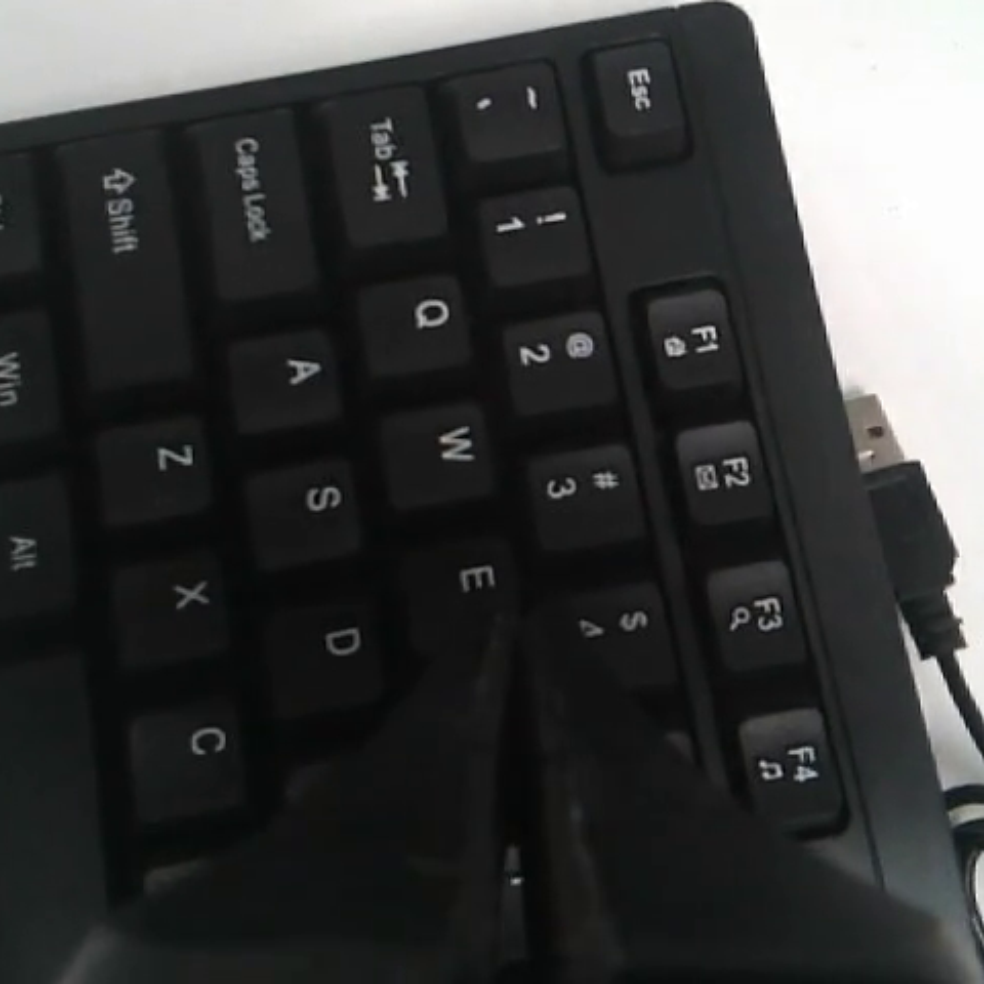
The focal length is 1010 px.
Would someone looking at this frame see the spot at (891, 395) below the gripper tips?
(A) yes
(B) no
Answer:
B
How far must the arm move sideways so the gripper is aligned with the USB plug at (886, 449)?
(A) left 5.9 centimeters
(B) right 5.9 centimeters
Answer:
B
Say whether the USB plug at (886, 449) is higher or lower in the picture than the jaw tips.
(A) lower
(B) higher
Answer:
B
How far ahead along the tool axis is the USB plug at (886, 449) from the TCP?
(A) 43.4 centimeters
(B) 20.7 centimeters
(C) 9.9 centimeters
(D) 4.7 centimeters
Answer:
D
